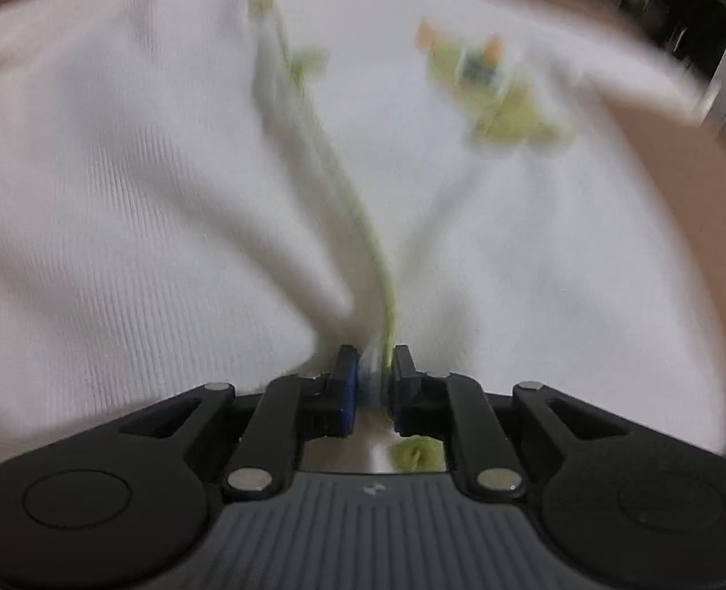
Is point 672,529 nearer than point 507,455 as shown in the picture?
Yes

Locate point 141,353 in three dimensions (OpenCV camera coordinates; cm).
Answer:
(-8.7, 2.4, 15.1)

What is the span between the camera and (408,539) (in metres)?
0.052

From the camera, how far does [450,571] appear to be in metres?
0.046

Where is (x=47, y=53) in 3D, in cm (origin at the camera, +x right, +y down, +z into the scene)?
(-22.4, -16.5, 20.0)

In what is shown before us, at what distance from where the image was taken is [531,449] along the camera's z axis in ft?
0.258

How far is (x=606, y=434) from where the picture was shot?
0.074m

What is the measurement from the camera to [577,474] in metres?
0.060

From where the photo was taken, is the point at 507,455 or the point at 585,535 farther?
the point at 507,455

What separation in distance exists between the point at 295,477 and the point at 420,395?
5.0 centimetres

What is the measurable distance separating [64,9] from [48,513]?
0.375 m

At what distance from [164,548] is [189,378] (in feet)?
0.370

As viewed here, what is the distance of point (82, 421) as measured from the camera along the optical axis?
13.6cm

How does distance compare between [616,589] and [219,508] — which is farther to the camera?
[219,508]

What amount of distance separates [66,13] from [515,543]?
0.405 m

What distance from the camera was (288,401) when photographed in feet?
0.305

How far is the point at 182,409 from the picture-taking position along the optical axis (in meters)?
0.088

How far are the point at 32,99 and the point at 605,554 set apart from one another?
1.039 ft

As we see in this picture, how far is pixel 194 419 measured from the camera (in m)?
0.081

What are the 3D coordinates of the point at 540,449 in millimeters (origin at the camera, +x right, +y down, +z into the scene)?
(35, 31, 75)
